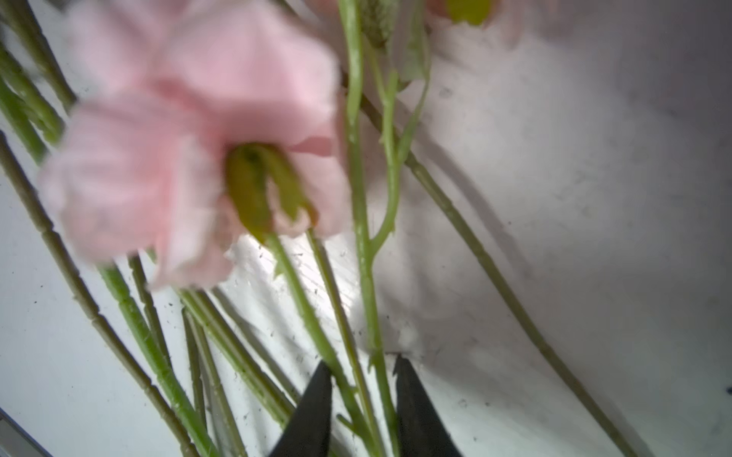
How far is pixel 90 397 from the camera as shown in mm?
155

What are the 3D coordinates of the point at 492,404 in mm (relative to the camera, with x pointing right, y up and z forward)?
(51, -68, 103)

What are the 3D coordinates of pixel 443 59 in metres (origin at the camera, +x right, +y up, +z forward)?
(0.027, 0.053, 0.088)

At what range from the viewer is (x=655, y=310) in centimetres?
8.6

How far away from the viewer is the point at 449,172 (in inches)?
3.67

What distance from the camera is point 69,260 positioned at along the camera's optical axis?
141 mm

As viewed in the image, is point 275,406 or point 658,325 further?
point 275,406

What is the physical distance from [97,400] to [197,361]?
0.279ft

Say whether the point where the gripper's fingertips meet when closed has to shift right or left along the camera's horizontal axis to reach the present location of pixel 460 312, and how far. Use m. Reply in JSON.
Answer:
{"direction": "right", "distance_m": 0.038}

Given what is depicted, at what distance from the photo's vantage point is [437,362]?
105mm

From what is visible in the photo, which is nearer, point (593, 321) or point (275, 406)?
point (593, 321)

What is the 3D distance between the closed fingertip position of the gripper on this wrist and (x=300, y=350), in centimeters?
3.7

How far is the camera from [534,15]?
0.081 metres

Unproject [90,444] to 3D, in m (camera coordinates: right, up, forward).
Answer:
(-0.173, -0.130, 0.161)

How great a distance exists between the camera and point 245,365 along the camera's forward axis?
12.2 cm

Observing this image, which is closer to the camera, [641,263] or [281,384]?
[641,263]

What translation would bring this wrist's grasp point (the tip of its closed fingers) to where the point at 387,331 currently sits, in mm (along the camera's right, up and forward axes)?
(11, 8, 13)

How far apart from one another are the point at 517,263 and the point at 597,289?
1.05 inches

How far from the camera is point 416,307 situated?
10.3 centimetres

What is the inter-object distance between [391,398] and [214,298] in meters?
0.092

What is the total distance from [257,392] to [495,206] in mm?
132

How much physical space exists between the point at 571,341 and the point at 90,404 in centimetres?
25.8

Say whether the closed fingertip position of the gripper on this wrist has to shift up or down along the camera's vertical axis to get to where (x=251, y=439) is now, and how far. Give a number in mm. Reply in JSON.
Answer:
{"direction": "down", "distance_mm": 53}

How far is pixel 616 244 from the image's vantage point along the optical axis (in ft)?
0.281

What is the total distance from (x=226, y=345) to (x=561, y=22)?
0.575 ft
